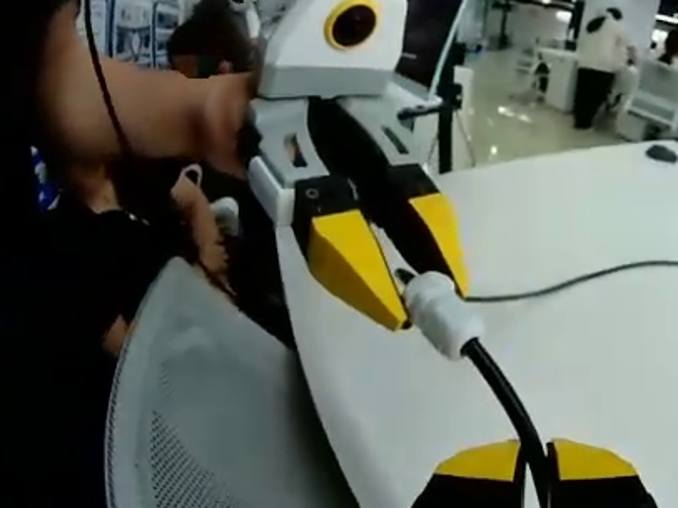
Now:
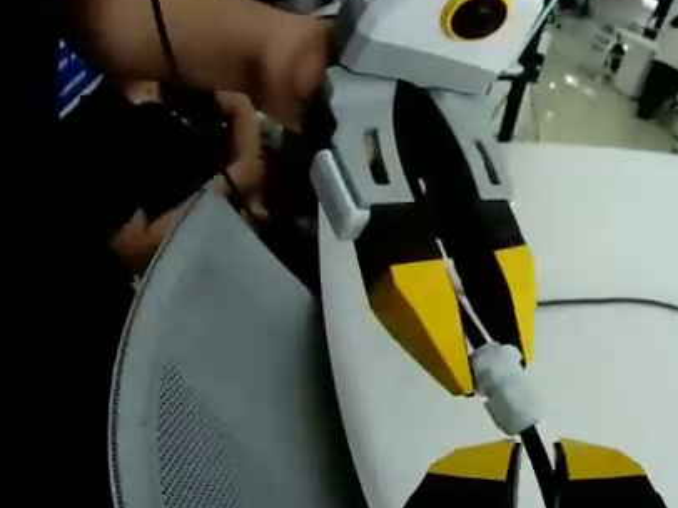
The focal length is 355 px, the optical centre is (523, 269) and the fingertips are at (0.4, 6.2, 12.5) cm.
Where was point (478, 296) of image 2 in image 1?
[405, 246]
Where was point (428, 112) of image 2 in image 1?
[338, 116]
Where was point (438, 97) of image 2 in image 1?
[344, 103]
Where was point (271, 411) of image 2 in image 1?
[265, 454]
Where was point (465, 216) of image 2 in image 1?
[382, 184]
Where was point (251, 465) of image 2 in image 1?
out of view
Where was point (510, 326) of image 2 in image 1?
[438, 263]
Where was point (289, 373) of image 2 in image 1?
[278, 425]
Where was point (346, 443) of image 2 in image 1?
[345, 472]
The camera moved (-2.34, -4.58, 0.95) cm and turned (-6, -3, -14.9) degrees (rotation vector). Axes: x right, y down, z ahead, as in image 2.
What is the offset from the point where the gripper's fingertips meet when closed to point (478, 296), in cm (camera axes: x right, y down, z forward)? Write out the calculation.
Match in image 1: (405, 246)
Lens distortion: small
With the camera's turn undone = (405, 246) rotated by (6, 3, 14.9) degrees = (438, 182)
Parallax in y = 182 - 296 = -114 px
Pixels from centre = 182 - 269 = -87 px
Depth = (focal length × move down - pixels from centre × move ahead) / parallax = (355 × (-4.58) - (-87) × 0.95) / (-114) = (-1625.9 - (-82.65)) / (-114) = -1543.25 / (-114) = 13.5 cm
Right of the camera = (x - centre x) × depth / focal length = (478 - 523) × 13.5 / 355 = -1.7 cm
Down from the camera = (y - centre y) × depth / focal length = (296 - 269) × 13.5 / 355 = 1.0 cm
Offset = (right, down, depth) - fingertips = (-1.7, 1.0, 13.5) - (0.4, 6.2, 12.5) = (-2.1, -5.2, 1.0) cm
Between the fingers? no
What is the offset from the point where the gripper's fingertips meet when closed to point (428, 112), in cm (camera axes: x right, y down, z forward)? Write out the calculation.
Match in image 1: (338, 116)
Lens distortion: too large to triangulate
Depth by eye ≈ 14.1 cm
Right of the camera ≈ -4.2 cm
Down from the camera ≈ -6.9 cm
Offset = (right, down, depth) - fingertips = (-4.2, -6.9, 14.1) - (0.4, 6.2, 12.5) = (-4.6, -13.1, 1.6) cm
Between the fingers? no
